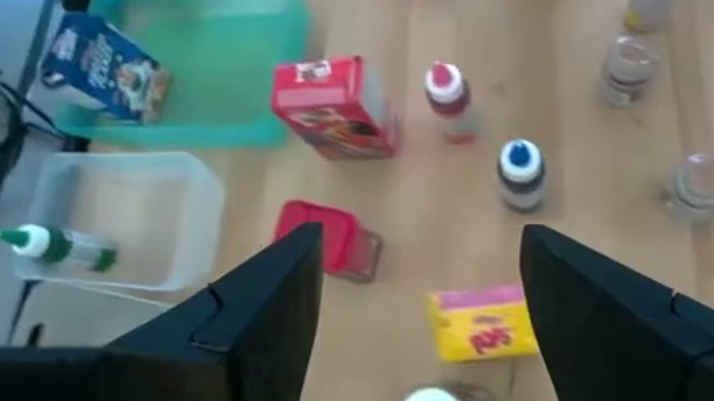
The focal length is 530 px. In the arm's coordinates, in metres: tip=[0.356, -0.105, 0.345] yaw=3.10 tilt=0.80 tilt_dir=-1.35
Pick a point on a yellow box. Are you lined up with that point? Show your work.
Yellow box: at (480, 329)
Going straight down, the gripper lands at: (490, 339)
Gap right in the picture ≈ -0.004 m
Gap up in the picture ≈ 0.005 m
Picture right, in the arm's axes = (cos(yaw), sin(yaw)) = (cos(3.10), sin(3.10)) = (-0.999, 0.042)
Picture up, in the arm's axes = (-sin(yaw), cos(yaw)) = (-0.042, -0.999)
Move = gap right × picture right + gap up × picture up = -0.004 × (-0.999, 0.042) + 0.005 × (-0.042, -0.999) = (0.004, -0.005) m
Target = tip + move = (0.356, -0.105) + (0.004, -0.005) = (0.360, -0.110) m
Length of the move = √(0.004² + (-0.005)²) = 0.006 m
Lined up (within 0.02 m)? 0.006 < 0.02, so yes
